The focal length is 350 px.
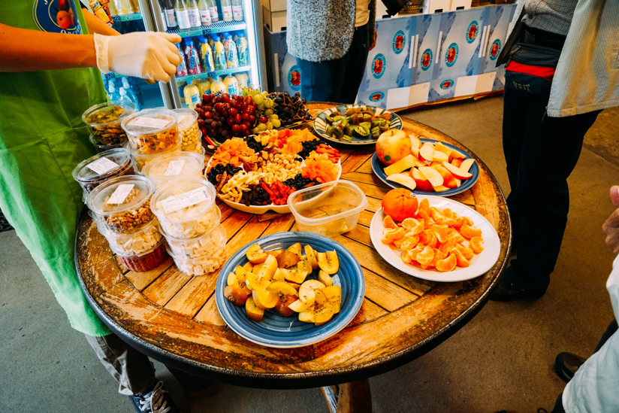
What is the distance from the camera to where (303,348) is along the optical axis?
82 centimetres

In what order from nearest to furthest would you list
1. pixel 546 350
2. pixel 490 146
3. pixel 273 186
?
pixel 273 186, pixel 546 350, pixel 490 146

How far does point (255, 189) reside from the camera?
4.00ft

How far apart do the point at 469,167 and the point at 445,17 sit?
2.91 m

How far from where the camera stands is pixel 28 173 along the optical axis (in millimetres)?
1060

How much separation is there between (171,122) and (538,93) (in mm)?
1518

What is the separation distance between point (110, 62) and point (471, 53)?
156 inches

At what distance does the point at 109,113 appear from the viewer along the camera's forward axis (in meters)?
1.23

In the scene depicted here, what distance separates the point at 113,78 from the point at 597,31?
3.15 metres

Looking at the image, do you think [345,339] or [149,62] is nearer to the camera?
[345,339]

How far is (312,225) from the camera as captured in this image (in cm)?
108

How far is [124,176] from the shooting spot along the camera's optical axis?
1054 millimetres

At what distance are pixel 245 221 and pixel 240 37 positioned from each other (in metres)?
2.46

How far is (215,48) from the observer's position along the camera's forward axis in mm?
2988

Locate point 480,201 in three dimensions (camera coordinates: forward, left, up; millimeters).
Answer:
(1256, -613, 16)

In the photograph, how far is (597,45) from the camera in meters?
1.31

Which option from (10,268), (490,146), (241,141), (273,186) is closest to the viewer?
(273,186)

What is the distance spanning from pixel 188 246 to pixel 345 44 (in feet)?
5.56

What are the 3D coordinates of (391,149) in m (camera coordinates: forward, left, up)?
(1.36, -0.32, 0.22)

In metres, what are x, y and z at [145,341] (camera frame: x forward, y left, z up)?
(0.84, 0.39, -0.32)

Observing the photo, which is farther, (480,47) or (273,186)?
(480,47)

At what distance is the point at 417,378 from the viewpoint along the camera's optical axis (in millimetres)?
1731

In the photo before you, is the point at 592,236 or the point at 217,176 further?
the point at 592,236
